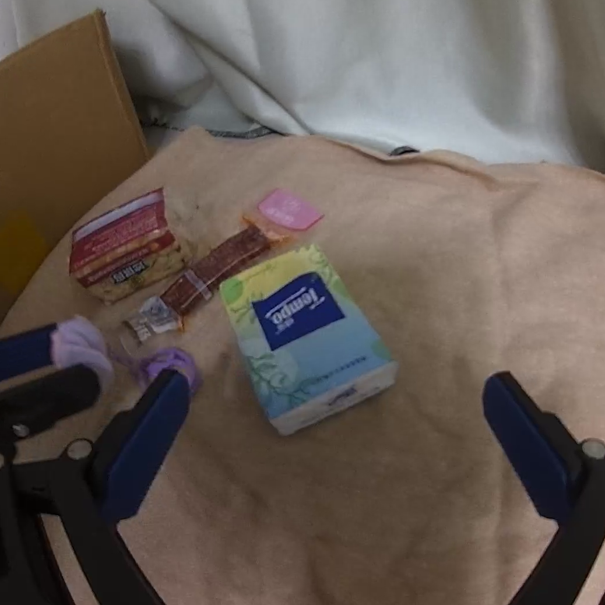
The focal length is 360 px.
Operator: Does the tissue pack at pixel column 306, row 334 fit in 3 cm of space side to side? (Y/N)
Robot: N
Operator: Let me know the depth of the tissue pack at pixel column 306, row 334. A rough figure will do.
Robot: 5 in
